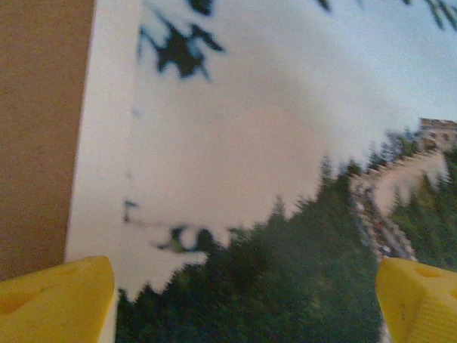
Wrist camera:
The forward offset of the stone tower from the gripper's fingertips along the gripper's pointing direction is 101 millimetres.
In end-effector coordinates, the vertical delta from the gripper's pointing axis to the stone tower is 7 millimetres up.
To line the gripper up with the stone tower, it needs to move 124 millimetres right.
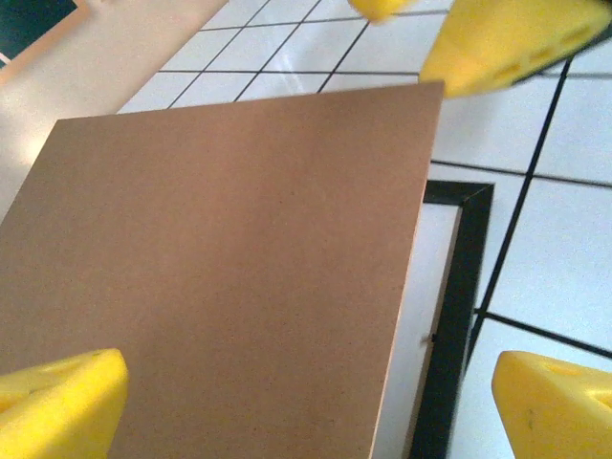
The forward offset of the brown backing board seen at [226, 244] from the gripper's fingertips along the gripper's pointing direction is 78 millimetres.
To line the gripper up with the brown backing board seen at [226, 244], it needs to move 36 millimetres left.
